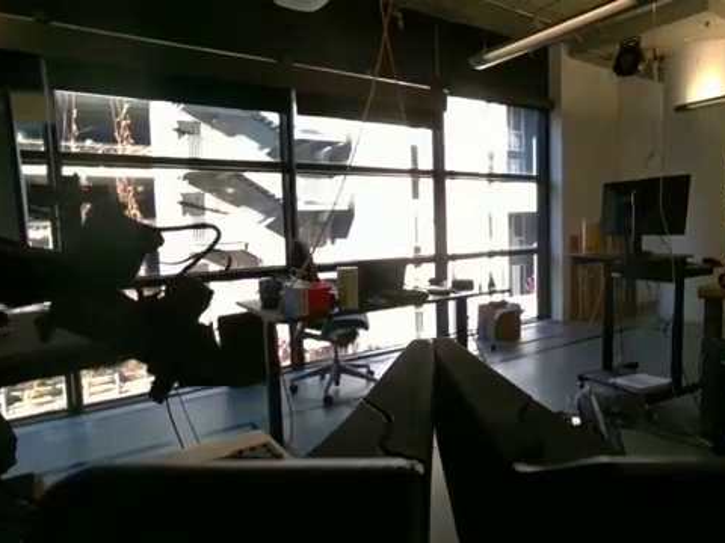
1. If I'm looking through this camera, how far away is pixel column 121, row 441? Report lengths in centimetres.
297 centimeters.
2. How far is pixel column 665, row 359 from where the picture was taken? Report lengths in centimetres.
369 centimeters.
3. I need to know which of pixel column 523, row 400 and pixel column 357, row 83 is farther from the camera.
Pixel column 357, row 83.
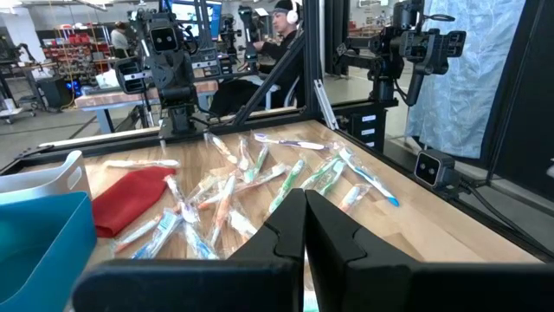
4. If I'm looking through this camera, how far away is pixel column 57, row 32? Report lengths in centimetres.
407 centimeters.
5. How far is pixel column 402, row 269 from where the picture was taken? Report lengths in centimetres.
4 centimeters.
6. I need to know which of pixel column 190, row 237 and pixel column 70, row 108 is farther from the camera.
Pixel column 70, row 108.
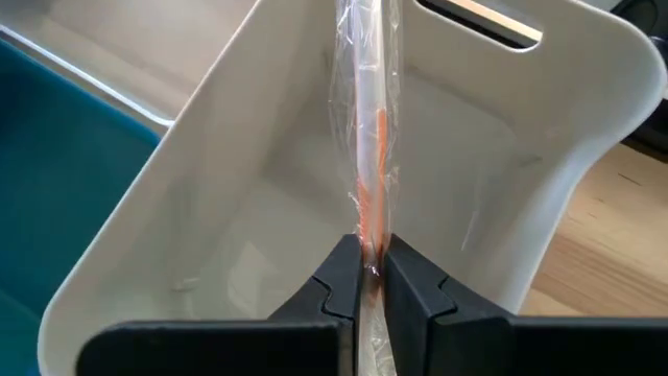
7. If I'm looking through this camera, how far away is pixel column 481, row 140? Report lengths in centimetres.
19 centimeters.
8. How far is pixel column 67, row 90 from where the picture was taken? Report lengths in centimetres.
20 centimeters.
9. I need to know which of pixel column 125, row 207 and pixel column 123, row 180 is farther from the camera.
Pixel column 123, row 180.
